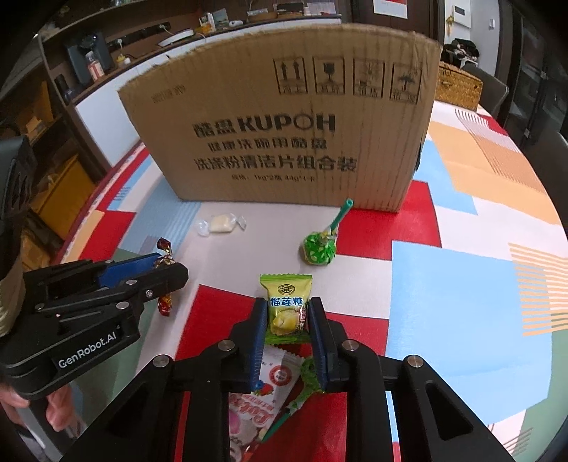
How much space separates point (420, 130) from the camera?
0.345 ft

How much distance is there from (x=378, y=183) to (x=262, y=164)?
92 mm

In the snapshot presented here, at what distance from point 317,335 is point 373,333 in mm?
73

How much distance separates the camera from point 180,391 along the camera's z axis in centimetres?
6.0

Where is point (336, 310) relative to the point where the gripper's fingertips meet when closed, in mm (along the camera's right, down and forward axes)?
(34, 10, 19)

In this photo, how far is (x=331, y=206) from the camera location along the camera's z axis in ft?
0.642

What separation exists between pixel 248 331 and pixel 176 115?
0.154m

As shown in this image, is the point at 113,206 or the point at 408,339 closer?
the point at 408,339

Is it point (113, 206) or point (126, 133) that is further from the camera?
point (126, 133)

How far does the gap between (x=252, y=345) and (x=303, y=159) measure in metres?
0.128

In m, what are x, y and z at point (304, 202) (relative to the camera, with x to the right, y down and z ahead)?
(0.015, -0.038, 0.197)

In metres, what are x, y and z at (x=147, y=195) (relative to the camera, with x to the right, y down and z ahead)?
(-0.196, -0.069, 0.257)

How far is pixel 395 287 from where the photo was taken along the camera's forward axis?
14.9cm

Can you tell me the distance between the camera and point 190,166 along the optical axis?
17.6 cm

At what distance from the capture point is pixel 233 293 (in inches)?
6.52

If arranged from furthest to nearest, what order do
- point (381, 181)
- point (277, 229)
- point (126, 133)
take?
1. point (126, 133)
2. point (277, 229)
3. point (381, 181)

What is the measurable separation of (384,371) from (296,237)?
134 mm

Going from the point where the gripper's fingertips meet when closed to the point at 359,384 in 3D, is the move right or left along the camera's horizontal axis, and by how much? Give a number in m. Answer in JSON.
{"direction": "right", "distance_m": 0.021}

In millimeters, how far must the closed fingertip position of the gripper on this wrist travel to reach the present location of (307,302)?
19

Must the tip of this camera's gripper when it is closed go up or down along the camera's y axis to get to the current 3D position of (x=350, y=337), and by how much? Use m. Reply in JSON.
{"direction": "down", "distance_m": 0.027}

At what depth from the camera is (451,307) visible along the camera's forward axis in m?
0.131

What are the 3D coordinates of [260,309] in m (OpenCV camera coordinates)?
(-0.013, 0.031, 0.103)

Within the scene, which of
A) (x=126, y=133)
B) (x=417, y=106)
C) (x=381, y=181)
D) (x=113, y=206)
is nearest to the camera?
(x=417, y=106)

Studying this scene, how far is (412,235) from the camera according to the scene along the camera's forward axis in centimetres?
16.9

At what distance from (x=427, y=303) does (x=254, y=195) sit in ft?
0.577

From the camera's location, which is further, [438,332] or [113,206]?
[113,206]

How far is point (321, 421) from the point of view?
0.107 m
